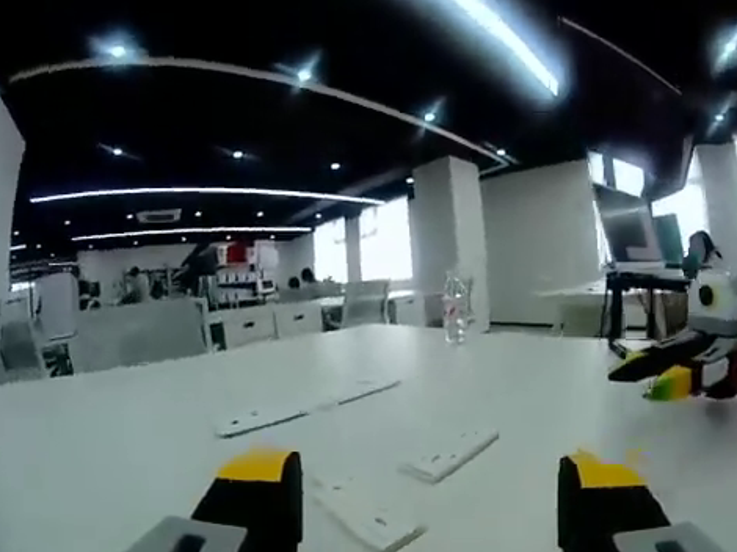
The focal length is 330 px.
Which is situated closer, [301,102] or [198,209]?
[301,102]

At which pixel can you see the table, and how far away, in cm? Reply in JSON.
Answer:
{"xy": [494, 540], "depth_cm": 15.2}

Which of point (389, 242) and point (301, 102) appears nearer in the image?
point (301, 102)

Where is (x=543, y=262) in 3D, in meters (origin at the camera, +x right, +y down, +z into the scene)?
(2.540, -0.226, 4.372)

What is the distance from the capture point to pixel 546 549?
0.129 meters

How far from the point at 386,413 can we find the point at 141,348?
89.1cm

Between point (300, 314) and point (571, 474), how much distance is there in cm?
258.0

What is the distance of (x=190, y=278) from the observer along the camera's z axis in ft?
17.317

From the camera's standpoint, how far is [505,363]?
22.84 inches

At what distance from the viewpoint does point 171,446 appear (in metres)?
0.314

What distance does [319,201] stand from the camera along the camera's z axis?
607.0 cm

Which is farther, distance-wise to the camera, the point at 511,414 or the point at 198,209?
the point at 198,209

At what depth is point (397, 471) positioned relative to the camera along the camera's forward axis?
0.264 meters

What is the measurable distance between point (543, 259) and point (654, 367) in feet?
15.534

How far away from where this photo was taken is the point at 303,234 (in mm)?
6243

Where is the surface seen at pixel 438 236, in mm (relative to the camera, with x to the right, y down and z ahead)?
(941, -550, 4429)

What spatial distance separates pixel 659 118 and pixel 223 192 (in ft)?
18.166

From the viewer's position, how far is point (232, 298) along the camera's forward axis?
5317 mm
